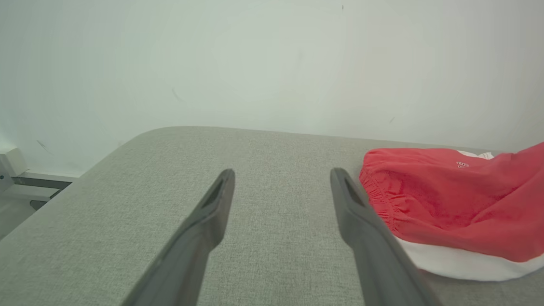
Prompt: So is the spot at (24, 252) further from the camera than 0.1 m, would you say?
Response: Yes

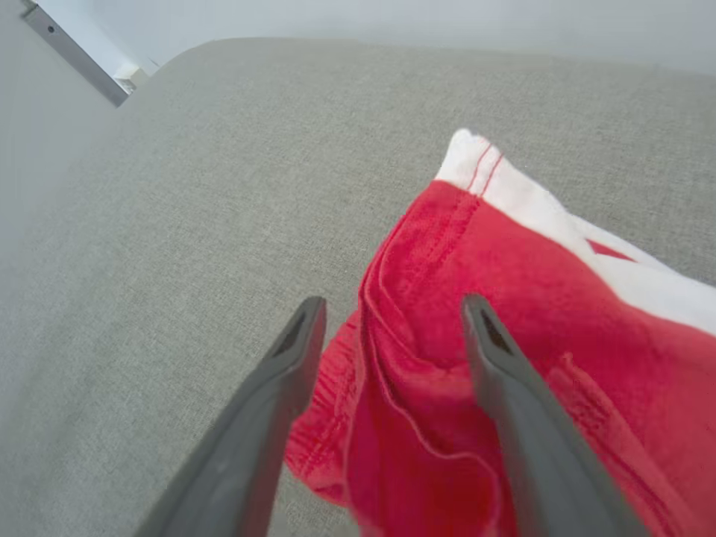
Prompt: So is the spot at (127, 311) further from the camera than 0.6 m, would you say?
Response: No

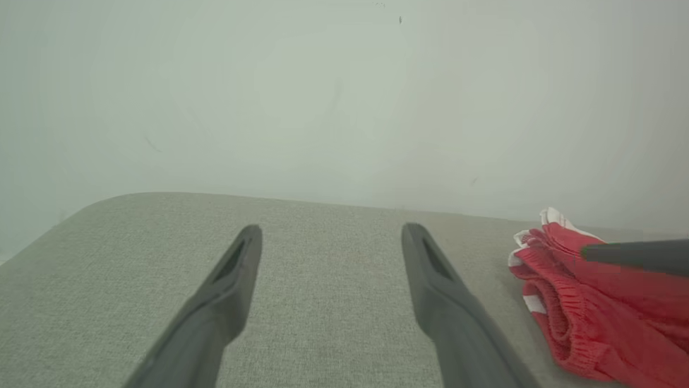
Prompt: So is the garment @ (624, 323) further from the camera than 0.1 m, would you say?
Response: Yes

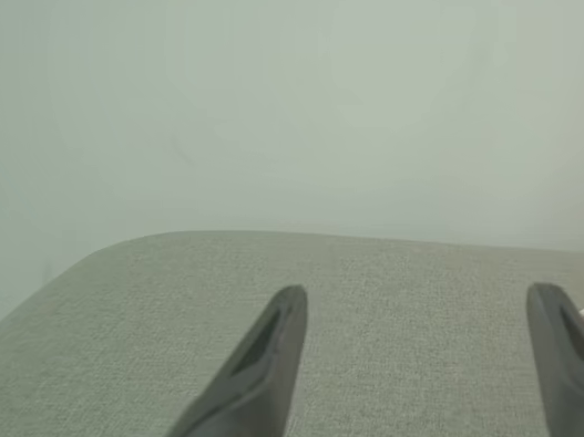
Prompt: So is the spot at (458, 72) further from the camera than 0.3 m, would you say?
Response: Yes

